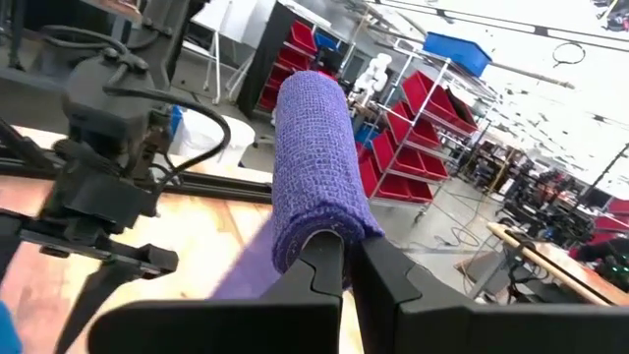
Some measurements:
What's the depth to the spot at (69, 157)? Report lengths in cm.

About 26.3 centimeters

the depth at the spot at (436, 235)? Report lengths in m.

About 3.842 meters

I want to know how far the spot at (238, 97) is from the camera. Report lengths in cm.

About 471.6 centimeters

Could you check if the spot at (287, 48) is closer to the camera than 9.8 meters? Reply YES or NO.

YES

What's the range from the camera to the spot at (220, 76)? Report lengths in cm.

About 490.8 centimeters

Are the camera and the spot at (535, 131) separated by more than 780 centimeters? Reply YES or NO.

NO

